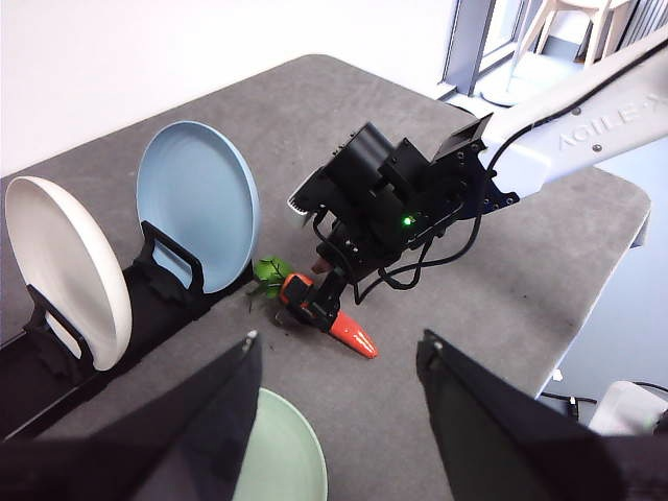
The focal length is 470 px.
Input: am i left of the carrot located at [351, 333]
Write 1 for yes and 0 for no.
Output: 1
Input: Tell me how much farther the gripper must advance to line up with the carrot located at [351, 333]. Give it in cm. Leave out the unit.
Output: 37.0
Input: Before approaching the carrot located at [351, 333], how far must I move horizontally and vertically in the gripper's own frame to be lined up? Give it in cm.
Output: 1.1 right; 21.2 down
